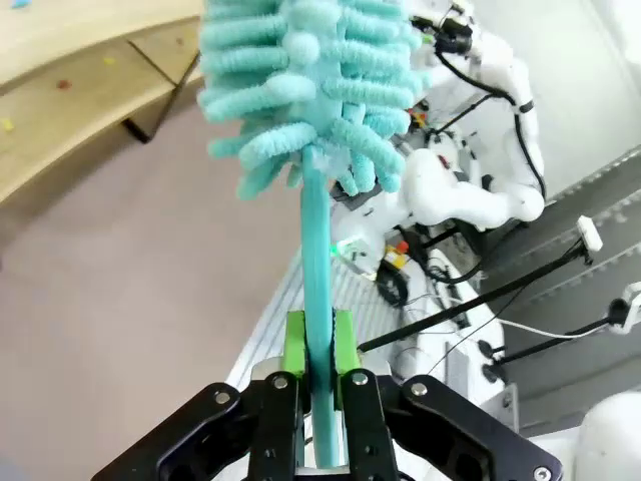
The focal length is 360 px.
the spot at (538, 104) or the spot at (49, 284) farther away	spot at (538, 104)
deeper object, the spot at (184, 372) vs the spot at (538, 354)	spot at (538, 354)
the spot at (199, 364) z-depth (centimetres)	55.9
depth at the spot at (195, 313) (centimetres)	59.7
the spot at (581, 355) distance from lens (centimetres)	222.2
